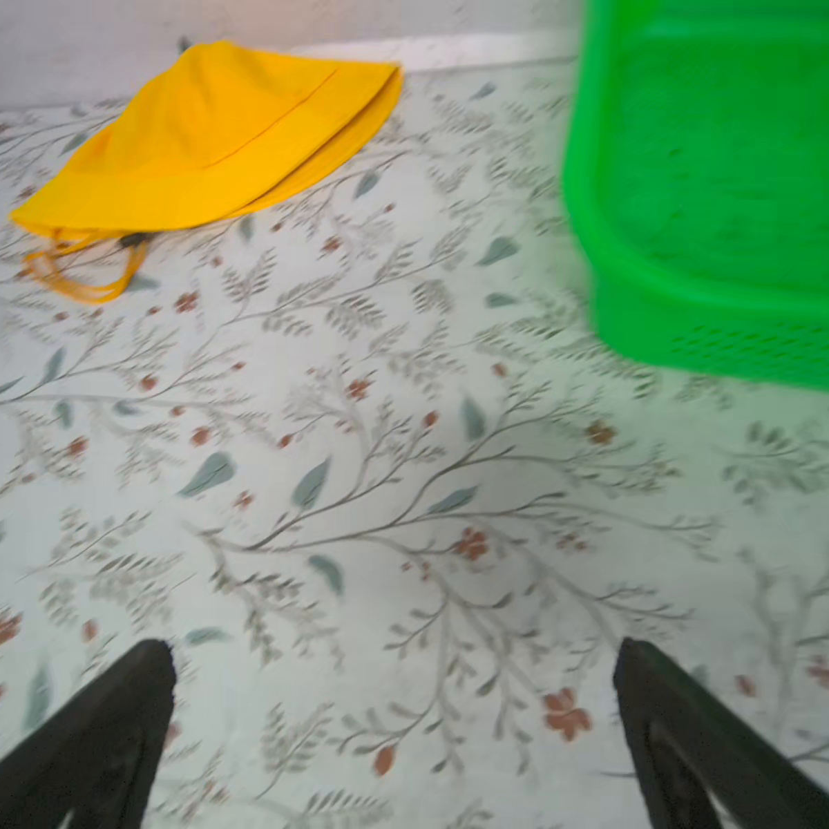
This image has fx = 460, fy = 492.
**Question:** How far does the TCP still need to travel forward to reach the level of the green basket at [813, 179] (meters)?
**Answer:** 0.278

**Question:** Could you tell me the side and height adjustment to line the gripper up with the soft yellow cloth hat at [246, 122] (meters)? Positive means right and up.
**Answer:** -0.128, +0.113

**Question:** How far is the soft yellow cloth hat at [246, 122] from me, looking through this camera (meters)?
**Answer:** 0.386

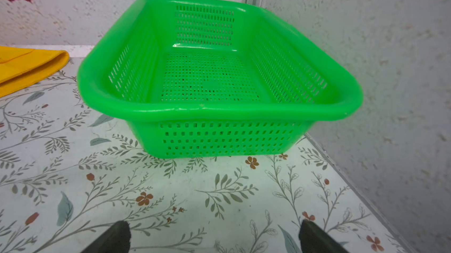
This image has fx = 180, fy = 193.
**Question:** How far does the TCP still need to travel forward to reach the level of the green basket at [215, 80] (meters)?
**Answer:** 0.289

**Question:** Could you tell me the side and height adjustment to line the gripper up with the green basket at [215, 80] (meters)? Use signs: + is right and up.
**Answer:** -0.004, +0.017

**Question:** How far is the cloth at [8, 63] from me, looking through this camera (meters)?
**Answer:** 0.290

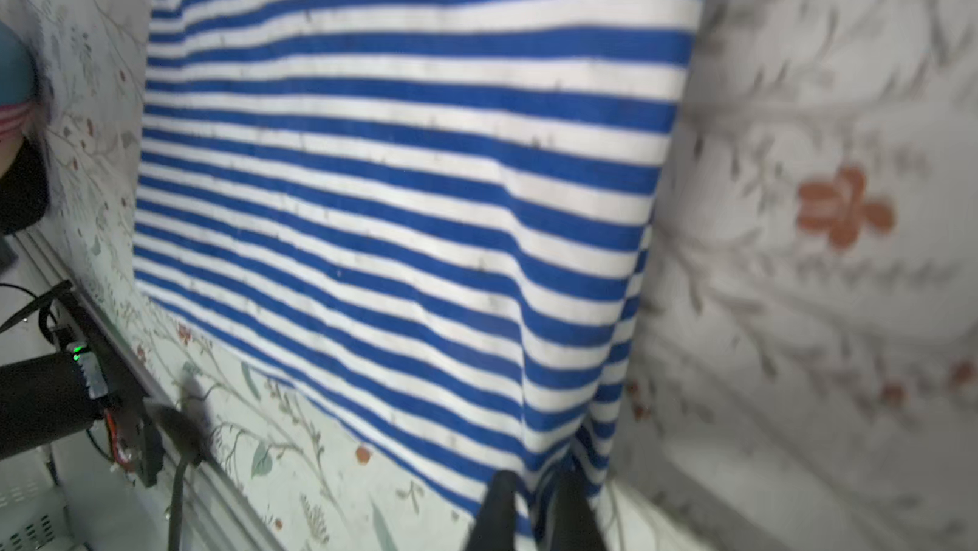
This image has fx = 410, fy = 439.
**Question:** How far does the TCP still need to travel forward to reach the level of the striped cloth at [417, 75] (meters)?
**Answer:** 0.039

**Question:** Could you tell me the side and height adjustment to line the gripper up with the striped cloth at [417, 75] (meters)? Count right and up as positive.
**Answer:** -0.028, +0.082

